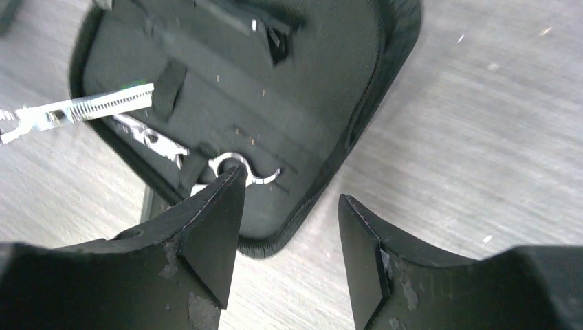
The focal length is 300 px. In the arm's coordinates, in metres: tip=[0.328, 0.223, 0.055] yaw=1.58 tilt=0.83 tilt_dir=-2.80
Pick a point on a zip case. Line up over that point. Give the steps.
Zip case: pixel (270, 71)
Going straight down, the gripper lands at: (310, 186)
Offset right in the image ≈ -0.027 m
Offset up in the image ≈ 0.071 m
Image right, in the arm's axes = (cos(yaw), sin(yaw)) = (cos(1.58), sin(1.58)) = (-0.009, 1.000)
Image up, in the arm's axes = (-sin(yaw), cos(yaw)) = (-1.000, -0.009)
Move = offset right · image right + offset up · image up = -0.027 · (-0.009, 1.000) + 0.071 · (-1.000, -0.009) = (-0.071, -0.028) m
New position = tip + move = (0.328, 0.223) + (-0.071, -0.028) = (0.257, 0.195) m
Distance to move = √((-0.071)² + (-0.028)²) = 0.076 m
Lined up to begin with (within 0.02 m)? 0.076 ≥ 0.02, so no
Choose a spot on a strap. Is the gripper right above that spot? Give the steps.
Strap: pixel (168, 82)
Going straight down, the gripper lands at: (310, 186)
Offset right in the image ≈ -0.107 m
Offset up in the image ≈ 0.069 m
Image right, in the arm's axes = (cos(yaw), sin(yaw)) = (cos(1.58), sin(1.58)) = (-0.009, 1.000)
Image up, in the arm's axes = (-sin(yaw), cos(yaw)) = (-1.000, -0.009)
Move = offset right · image right + offset up · image up = -0.107 · (-0.009, 1.000) + 0.069 · (-1.000, -0.009) = (-0.068, -0.108) m
New position = tip + move = (0.328, 0.223) + (-0.068, -0.108) = (0.260, 0.115) m
Distance to move = √((-0.068)² + (-0.108)²) = 0.128 m
Lined up (within 0.02 m)? 0.128 ≥ 0.02, so no
